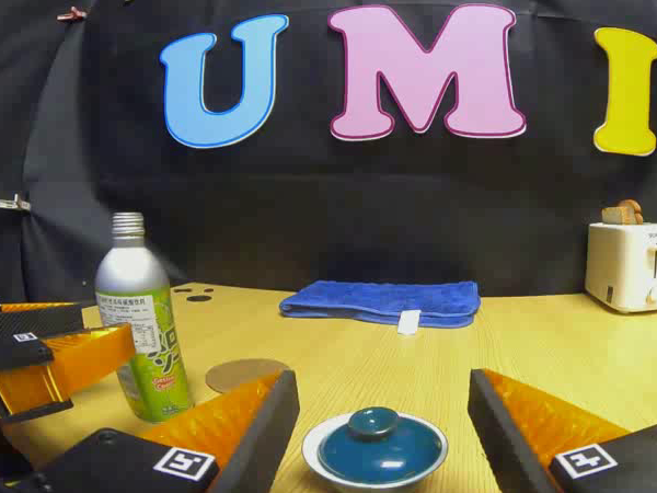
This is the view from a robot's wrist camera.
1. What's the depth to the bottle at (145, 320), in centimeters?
21.2 centimeters
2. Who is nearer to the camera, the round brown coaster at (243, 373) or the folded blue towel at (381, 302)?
the round brown coaster
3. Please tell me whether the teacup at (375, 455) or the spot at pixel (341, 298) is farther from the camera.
the spot at pixel (341, 298)
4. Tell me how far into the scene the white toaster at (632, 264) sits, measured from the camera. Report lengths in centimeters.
40.7 centimeters
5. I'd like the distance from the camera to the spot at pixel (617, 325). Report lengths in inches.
15.5 inches
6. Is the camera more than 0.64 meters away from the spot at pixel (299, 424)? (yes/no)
no
